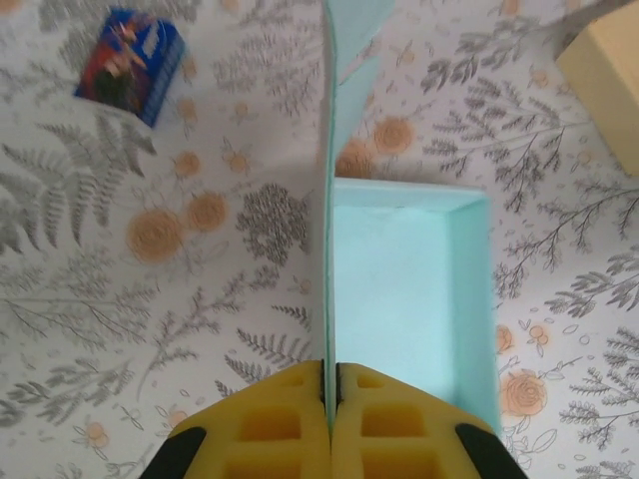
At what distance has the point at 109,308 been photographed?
0.275 m

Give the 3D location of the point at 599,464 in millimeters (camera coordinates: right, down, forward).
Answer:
(178, 145, 249)

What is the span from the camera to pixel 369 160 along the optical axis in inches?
11.18

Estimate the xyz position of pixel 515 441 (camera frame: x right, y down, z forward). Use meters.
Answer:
(0.127, 0.132, 0.253)

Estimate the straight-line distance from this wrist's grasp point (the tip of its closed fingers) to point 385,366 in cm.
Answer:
17.0

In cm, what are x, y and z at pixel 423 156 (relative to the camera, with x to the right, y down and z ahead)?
(7.4, -6.1, 28.3)

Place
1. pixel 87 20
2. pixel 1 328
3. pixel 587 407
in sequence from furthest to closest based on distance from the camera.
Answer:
pixel 87 20, pixel 1 328, pixel 587 407

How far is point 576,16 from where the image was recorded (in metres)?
0.295

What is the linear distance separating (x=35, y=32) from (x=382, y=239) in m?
0.320

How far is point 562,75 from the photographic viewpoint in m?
0.289

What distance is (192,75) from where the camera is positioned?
29.8 cm

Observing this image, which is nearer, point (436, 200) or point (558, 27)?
point (436, 200)

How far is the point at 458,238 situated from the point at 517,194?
0.183ft

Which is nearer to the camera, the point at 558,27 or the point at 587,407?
the point at 587,407

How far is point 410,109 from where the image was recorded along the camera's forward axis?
289 millimetres

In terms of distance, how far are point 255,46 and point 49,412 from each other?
30.4 centimetres

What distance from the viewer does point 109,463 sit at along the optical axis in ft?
0.851

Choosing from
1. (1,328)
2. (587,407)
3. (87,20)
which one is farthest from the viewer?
(87,20)

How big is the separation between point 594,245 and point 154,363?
0.318 m

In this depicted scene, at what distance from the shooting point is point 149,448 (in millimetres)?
260

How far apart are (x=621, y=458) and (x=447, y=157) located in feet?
0.748

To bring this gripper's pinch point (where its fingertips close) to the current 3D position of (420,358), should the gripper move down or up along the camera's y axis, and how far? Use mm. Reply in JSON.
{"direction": "down", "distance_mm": 44}

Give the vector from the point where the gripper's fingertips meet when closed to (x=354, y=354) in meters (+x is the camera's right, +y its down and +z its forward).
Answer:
(0.019, 0.040, 0.157)

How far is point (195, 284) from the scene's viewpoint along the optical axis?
0.275 m

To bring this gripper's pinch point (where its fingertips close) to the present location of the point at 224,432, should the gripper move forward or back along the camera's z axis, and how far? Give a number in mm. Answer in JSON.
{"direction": "back", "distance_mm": 32}

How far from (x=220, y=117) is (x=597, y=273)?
293 millimetres
